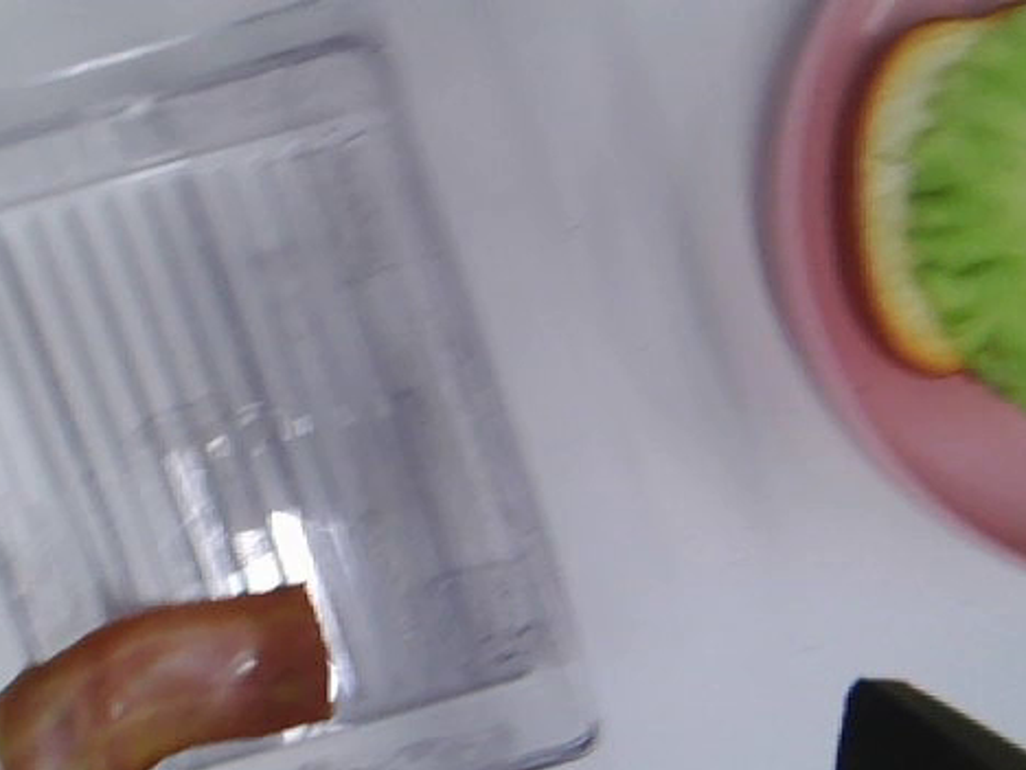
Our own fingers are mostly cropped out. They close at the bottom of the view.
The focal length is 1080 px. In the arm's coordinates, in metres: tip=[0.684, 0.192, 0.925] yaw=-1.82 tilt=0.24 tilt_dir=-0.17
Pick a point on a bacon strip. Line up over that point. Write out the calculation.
Bacon strip: at (167, 681)
Going straight down, the gripper lands at: (396, 501)
Error right in the image ≈ -0.065 m
Error up in the image ≈ -0.053 m
Image right, in the arm's axes = (cos(yaw), sin(yaw)) = (cos(-1.82), sin(-1.82)) = (-0.247, -0.969)
Image up, in the arm's axes = (-sin(yaw), cos(yaw)) = (0.969, -0.247)
Move = error right · image right + error up · image up = -0.065 · (-0.247, -0.969) + (-0.053) · (0.969, -0.247) = (-0.035, 0.076) m
Goal = tip + move = (0.684, 0.192) + (-0.035, 0.076) = (0.649, 0.268) m
Distance to move = √((-0.035)² + 0.076²) = 0.084 m
Already lined up (within 0.02 m)? 0.084 ≥ 0.02, so no
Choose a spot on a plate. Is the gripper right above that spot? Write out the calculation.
Plate: at (1013, 477)
Going straight down, the gripper lands at: (396, 501)
Error right in the image ≈ 0.173 m
Error up in the image ≈ 0.012 m
Image right, in the arm's axes = (cos(yaw), sin(yaw)) = (cos(-1.82), sin(-1.82)) = (-0.247, -0.969)
Image up, in the arm's axes = (-sin(yaw), cos(yaw)) = (0.969, -0.247)
Move = error right · image right + error up · image up = 0.173 · (-0.247, -0.969) + 0.012 · (0.969, -0.247) = (-0.031, -0.171) m
Goal = tip + move = (0.684, 0.192) + (-0.031, -0.171) = (0.653, 0.021) m
Distance to move = √((-0.031)² + (-0.171)²) = 0.174 m
Lined up (within 0.02 m)? 0.174 ≥ 0.02, so no
